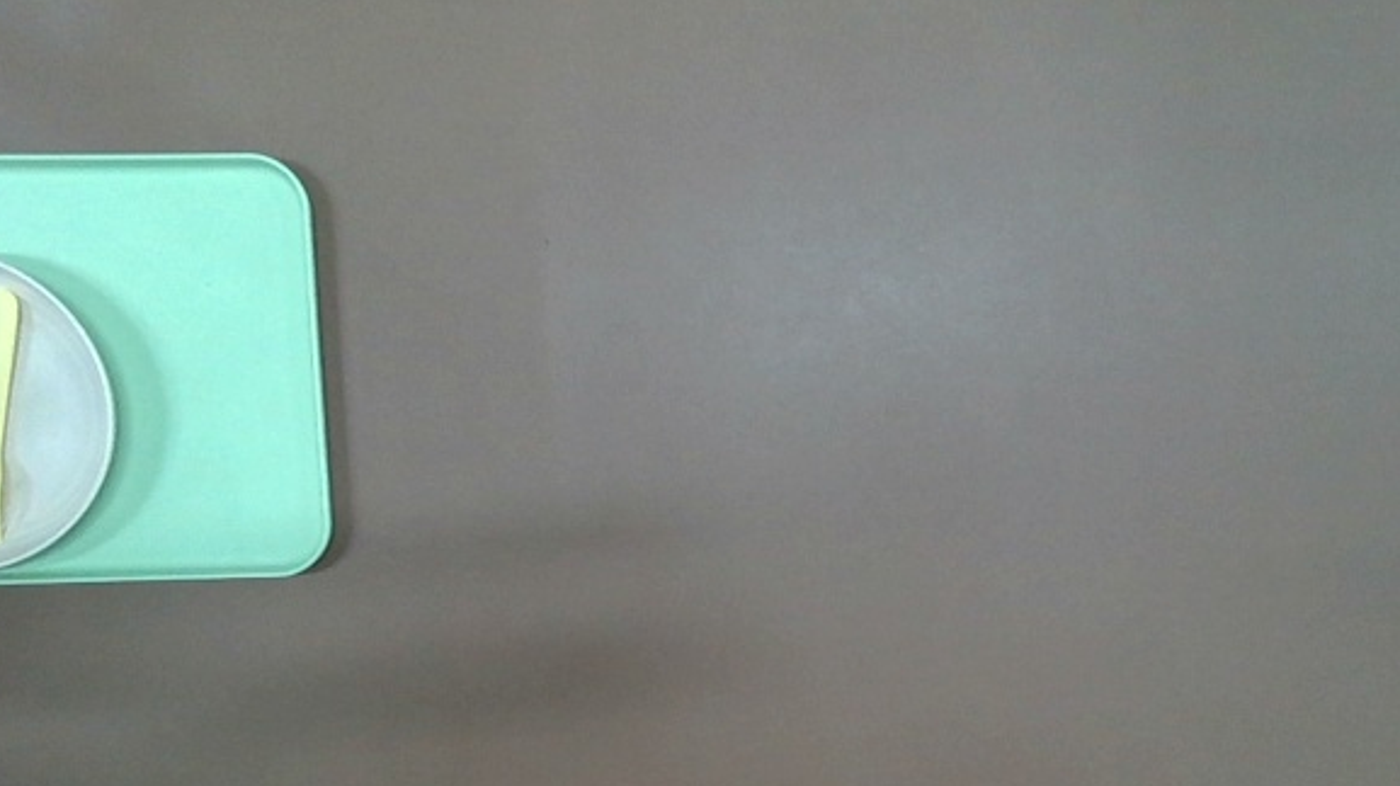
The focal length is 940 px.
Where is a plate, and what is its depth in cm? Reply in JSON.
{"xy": [57, 433], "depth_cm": 59.3}
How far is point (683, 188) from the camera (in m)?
0.597
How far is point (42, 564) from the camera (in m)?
0.602
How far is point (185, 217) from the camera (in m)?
0.583
